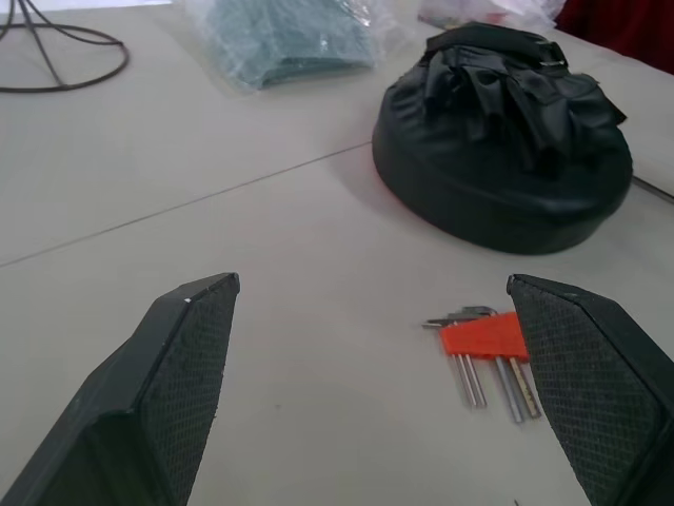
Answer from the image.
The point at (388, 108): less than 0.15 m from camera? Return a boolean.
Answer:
false
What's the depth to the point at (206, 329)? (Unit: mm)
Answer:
Approximately 79 mm.
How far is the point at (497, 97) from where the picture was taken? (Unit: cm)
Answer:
Maybe 27.6 cm.
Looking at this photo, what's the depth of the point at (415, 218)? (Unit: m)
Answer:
The depth is 0.303 m.
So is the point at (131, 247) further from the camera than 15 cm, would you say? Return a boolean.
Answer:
true
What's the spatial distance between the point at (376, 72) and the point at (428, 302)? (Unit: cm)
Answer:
I'd say 33.4 cm.
